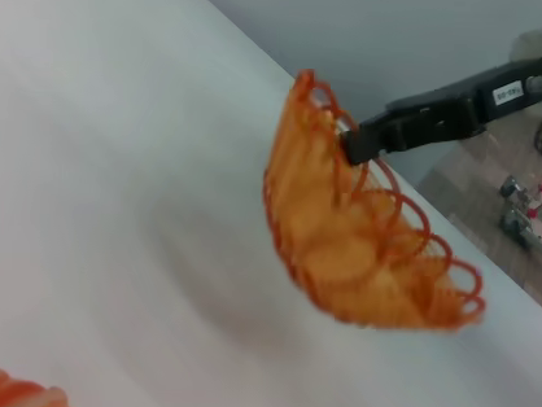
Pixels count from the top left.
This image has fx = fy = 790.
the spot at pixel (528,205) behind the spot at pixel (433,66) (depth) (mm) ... 2487
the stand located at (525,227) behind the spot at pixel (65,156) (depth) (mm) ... 2600
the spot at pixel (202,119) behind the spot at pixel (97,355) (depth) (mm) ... 248
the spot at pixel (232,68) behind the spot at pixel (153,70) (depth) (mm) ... 121
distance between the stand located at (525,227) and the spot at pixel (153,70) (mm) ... 2665
